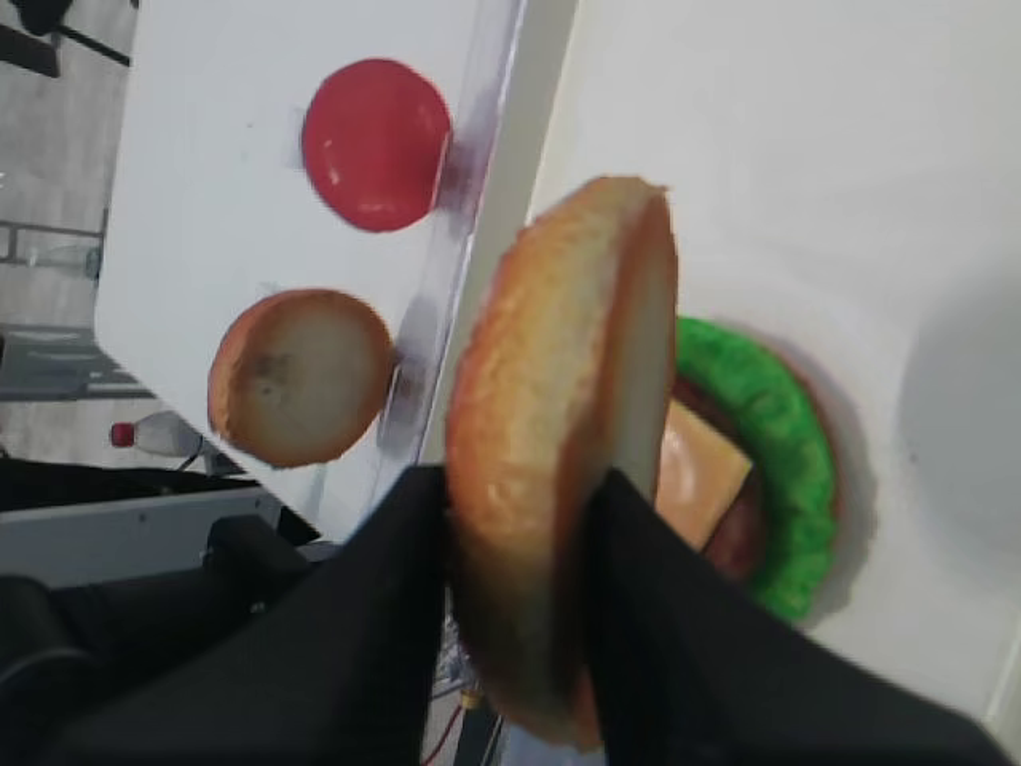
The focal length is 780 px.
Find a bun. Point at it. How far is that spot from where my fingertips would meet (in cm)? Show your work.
Where the fingertips would meet: pixel (512, 518), depth: about 12.2 cm
Bun: pixel (565, 374), depth: about 9.3 cm
Ahead = object depth - fingertip depth = 9.3 - 12.2 = -2.9 cm
Right of the fingertips: about 0.6 cm
Down from the fingertips: about -2.3 cm
Total distance = sqrt(ahead^2 + right^2 + down^2) = sqrt((-2.9)^2 + 0.6^2 + (-2.3)^2) = 3.7 cm
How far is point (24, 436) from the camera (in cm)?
304.9
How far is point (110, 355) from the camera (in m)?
0.667
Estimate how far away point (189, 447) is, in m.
1.098
